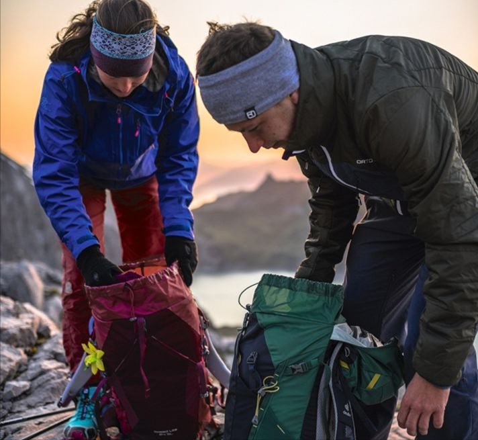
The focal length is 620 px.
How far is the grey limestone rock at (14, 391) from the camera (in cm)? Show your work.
Edge pixels: (3, 389), (29, 389)
True size ≈ 19.9 cm
Size in the image = 29 - 3 = 26 px
Depth = focal length · true size / size in the image = 620 · 19.9 / 26 = 474.5 cm
